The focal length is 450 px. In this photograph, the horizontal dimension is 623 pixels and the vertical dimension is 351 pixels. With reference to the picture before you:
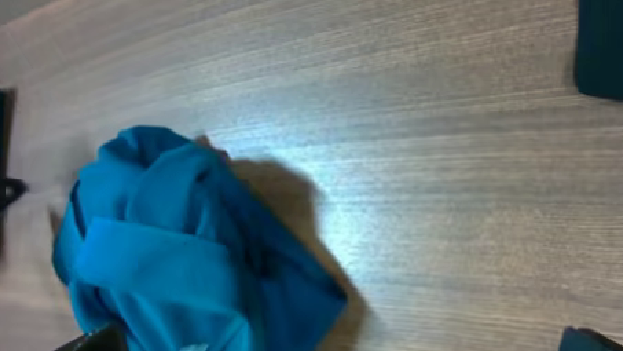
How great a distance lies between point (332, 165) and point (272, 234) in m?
0.067

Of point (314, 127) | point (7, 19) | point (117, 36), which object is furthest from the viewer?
point (7, 19)

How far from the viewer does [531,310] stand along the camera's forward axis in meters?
0.246

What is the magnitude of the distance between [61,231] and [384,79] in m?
0.292

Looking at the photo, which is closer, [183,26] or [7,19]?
[183,26]

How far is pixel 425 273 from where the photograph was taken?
0.931 feet

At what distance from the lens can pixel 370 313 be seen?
0.302m

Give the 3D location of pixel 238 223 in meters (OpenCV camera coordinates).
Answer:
(-0.050, 0.034, 0.320)

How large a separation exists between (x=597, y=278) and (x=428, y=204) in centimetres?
10.6

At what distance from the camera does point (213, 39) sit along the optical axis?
1.394ft

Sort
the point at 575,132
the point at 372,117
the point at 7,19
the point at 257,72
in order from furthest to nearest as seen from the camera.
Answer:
the point at 7,19 → the point at 257,72 → the point at 372,117 → the point at 575,132

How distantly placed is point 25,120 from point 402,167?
1.706 feet

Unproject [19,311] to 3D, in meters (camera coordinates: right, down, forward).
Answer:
(-0.338, 0.159, 0.546)

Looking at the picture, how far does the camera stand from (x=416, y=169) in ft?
0.976

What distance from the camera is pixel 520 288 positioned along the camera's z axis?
251 mm

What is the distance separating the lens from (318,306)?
306 mm

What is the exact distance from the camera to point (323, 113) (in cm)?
34.6

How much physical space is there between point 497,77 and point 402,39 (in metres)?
0.076

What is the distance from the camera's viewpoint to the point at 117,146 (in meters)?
0.360

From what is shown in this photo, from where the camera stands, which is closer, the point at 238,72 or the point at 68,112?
the point at 238,72

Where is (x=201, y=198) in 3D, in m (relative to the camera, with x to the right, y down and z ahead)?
(-0.074, 0.016, 0.312)

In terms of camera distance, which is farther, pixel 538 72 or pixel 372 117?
pixel 372 117

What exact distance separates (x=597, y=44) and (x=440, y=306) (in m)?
0.179
